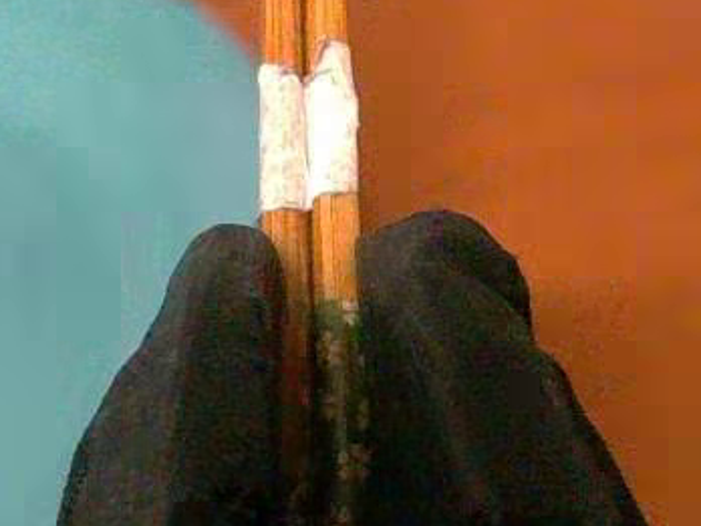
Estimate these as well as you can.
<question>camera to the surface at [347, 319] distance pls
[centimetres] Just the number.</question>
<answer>9.1</answer>
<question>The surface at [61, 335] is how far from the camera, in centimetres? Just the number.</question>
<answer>16.2</answer>
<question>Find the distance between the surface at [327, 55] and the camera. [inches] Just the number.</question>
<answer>4.5</answer>
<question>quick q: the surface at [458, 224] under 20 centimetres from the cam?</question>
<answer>Yes</answer>
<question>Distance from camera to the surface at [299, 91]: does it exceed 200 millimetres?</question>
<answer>No</answer>
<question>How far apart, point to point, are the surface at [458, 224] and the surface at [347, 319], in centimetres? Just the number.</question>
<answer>1.6</answer>
